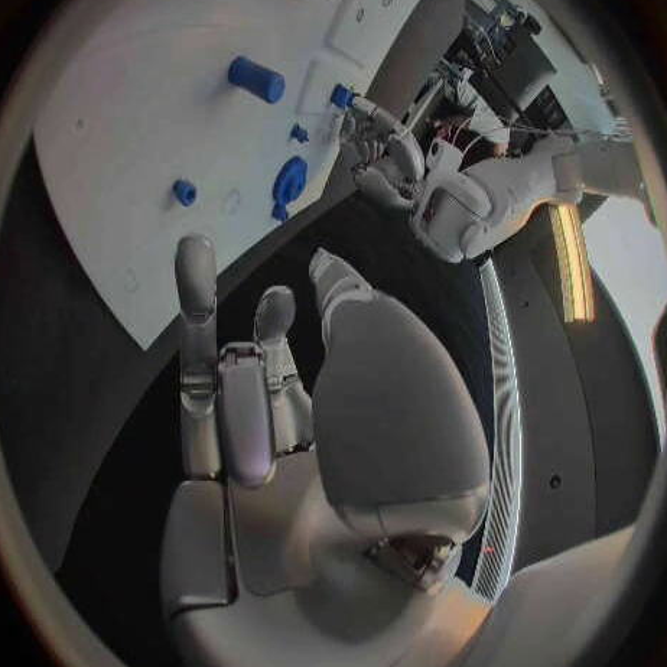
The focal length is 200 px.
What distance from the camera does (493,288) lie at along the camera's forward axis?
1892mm

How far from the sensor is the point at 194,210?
0.127 meters

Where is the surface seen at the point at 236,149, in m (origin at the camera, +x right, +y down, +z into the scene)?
(-0.082, -0.127, 0.126)

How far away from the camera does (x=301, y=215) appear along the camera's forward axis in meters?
0.386

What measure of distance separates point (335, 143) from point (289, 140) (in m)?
0.137

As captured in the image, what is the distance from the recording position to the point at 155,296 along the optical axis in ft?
0.440

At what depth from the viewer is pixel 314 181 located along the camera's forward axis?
31.0 centimetres

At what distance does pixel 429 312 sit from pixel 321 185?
117.0 cm

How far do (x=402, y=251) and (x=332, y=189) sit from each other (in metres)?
1.114

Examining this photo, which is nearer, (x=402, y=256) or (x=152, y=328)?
(x=152, y=328)

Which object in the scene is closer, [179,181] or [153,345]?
[179,181]

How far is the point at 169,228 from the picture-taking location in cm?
11.1

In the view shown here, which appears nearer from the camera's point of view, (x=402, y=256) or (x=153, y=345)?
(x=153, y=345)

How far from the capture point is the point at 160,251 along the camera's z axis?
0.115m

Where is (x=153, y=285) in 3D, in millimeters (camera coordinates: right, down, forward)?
(-158, -35, 125)

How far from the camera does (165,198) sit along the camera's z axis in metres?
0.089

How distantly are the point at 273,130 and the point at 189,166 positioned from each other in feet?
0.313

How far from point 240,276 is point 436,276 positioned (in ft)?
5.352

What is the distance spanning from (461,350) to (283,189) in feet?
5.001

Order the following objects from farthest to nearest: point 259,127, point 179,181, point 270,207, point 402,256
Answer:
point 402,256, point 270,207, point 259,127, point 179,181

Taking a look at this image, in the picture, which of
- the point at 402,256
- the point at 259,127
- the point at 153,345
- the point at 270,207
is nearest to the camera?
the point at 259,127

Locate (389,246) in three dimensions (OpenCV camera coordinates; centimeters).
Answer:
(41.3, -51.8, 135.8)

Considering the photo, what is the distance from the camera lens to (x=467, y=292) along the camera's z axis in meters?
1.724
